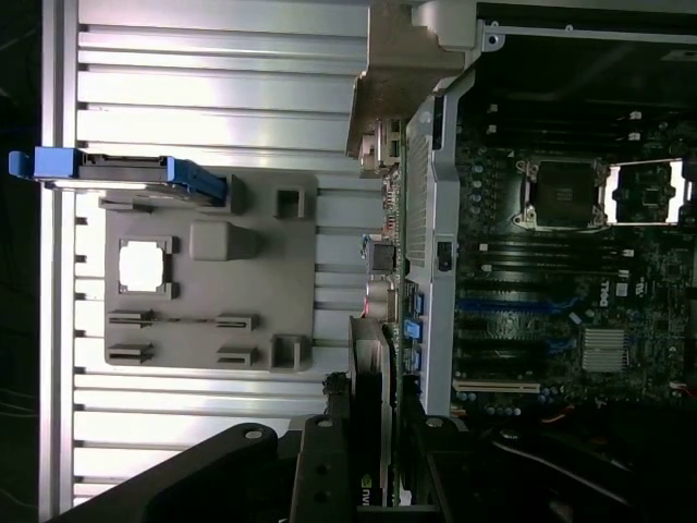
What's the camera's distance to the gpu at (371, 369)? 13.3cm.
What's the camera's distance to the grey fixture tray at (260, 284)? 44.8cm.
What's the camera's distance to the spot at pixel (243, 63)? 44.2cm.
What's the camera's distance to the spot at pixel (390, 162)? 13.5cm.
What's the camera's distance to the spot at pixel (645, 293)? 44.0cm.
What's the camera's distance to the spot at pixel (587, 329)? 43.8cm.
